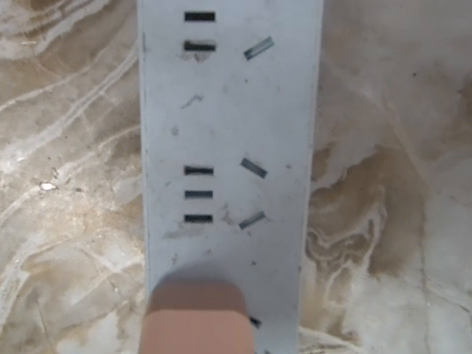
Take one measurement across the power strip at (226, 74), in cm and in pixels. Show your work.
Real span ≈ 4.3 cm
Opposite edges: (140, 69), (316, 81)
Span in pixels = √((316 - 140)² + (81 - 69)²) = 176 px
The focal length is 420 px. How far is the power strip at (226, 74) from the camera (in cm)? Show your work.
Depth = focal length · real span / span in pixels = 420 · 4.3 / 176 = 10.3 cm
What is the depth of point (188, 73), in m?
0.101
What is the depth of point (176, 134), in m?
0.103
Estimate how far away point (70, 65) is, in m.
0.127
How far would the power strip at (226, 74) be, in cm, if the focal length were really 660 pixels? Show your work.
Depth = focal length · real span / span in pixels = 660 · 4.3 / 176 = 16.1 cm
